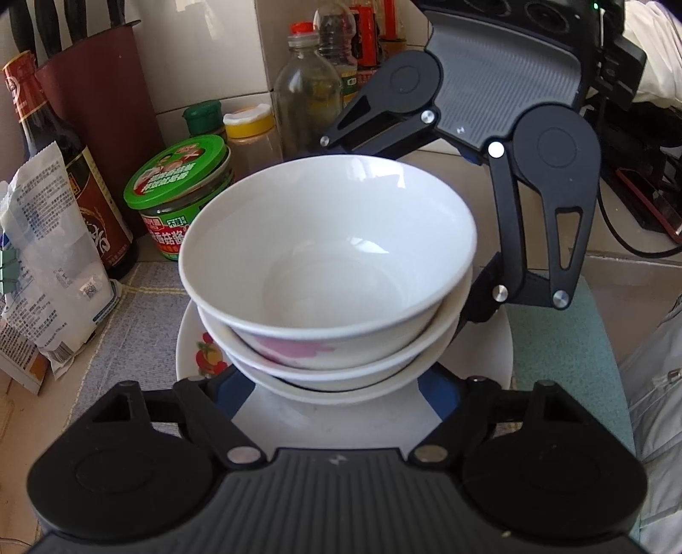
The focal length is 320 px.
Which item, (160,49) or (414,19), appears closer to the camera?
(160,49)

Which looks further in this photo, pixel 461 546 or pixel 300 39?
pixel 300 39

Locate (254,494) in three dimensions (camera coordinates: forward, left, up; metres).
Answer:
(0.047, 0.015, -0.037)

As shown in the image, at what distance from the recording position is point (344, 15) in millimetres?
270

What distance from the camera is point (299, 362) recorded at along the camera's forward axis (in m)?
0.08

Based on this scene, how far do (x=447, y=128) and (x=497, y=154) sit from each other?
0.03 metres

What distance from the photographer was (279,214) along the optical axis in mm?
143

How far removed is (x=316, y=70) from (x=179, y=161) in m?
0.15

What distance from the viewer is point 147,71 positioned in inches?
9.79

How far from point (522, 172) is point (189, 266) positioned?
0.433ft

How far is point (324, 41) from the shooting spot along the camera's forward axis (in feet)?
0.94

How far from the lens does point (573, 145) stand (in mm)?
93

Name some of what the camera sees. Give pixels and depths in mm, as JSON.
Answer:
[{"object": "green-lidded jar", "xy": [181, 200], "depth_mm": 219}]

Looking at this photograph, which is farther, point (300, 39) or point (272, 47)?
point (272, 47)

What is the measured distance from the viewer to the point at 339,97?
27.7cm

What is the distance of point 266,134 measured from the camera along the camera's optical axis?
265 millimetres

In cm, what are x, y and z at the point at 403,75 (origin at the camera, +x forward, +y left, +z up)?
(13.9, -3.5, 11.2)

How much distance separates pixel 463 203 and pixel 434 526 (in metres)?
0.11
